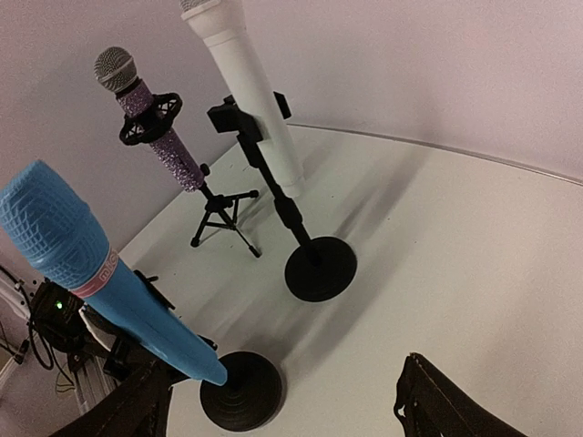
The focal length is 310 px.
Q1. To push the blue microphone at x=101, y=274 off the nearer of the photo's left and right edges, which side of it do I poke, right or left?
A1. right

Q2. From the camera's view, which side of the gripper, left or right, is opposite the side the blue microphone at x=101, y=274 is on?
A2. right

